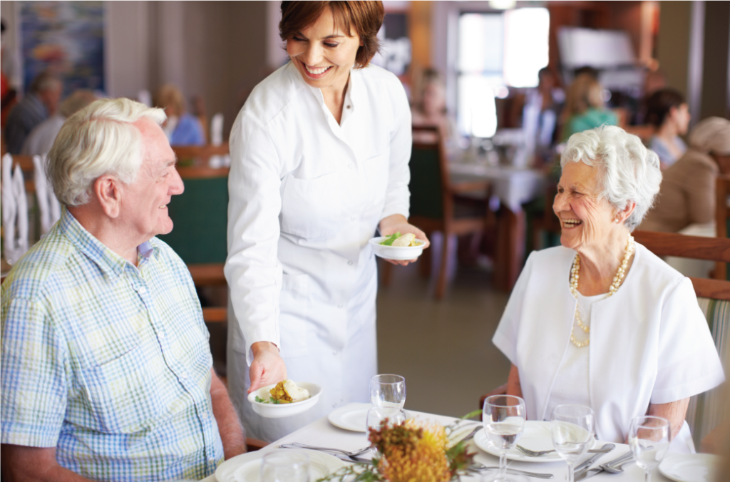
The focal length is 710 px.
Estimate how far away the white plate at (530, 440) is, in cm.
142.8
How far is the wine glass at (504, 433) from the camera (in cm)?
122.3
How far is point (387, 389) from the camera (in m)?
1.381
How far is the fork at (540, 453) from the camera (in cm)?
137.9
